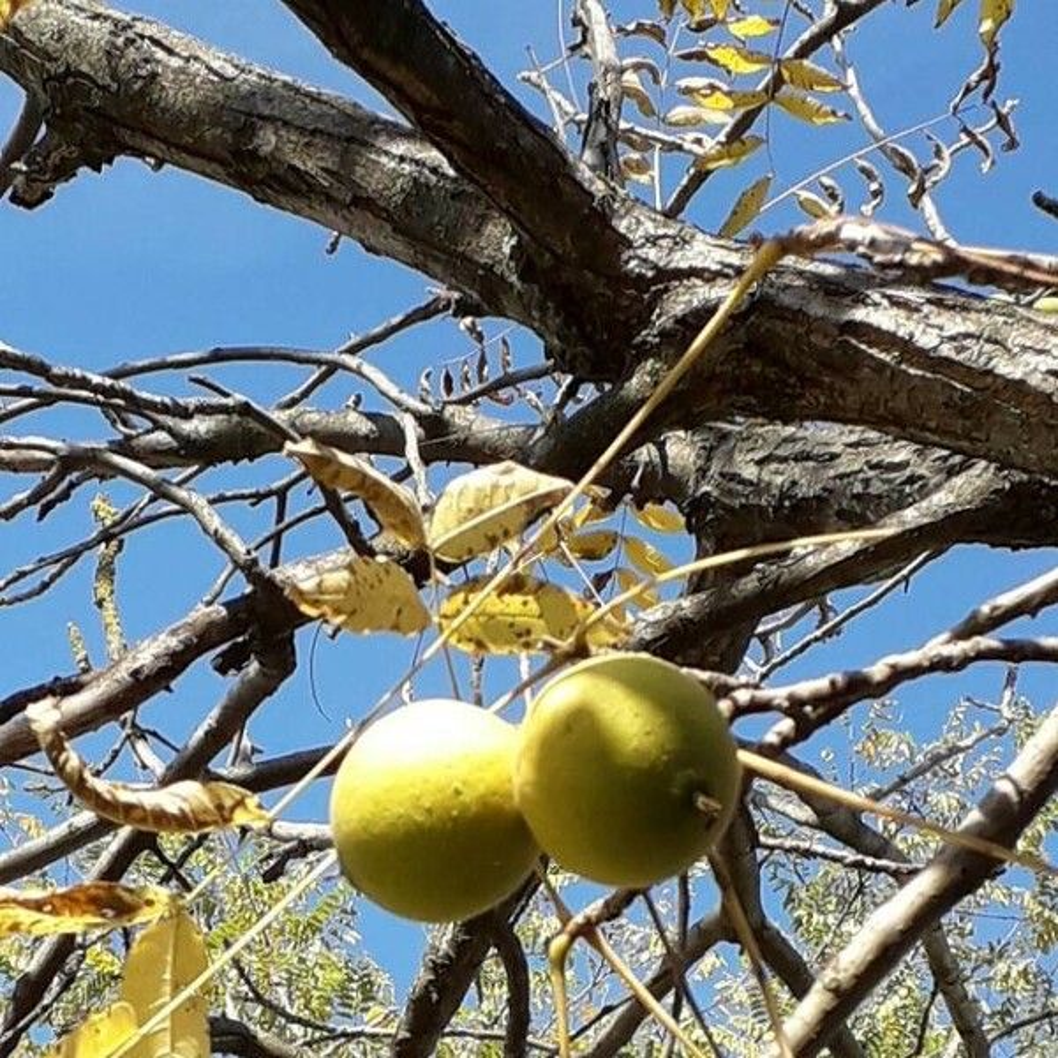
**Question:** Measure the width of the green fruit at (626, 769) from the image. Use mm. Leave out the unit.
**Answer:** 54

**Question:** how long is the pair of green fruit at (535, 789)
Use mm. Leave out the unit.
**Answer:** 96

